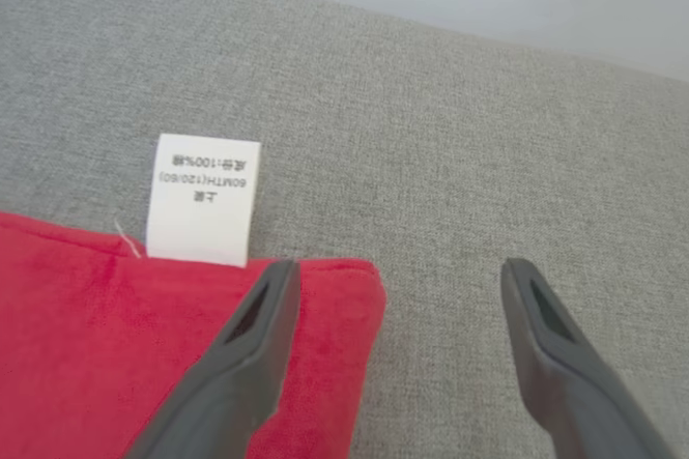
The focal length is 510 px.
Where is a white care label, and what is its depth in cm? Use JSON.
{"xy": [202, 192], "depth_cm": 12.8}
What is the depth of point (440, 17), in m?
0.44
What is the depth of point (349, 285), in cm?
14.2
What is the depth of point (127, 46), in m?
0.20
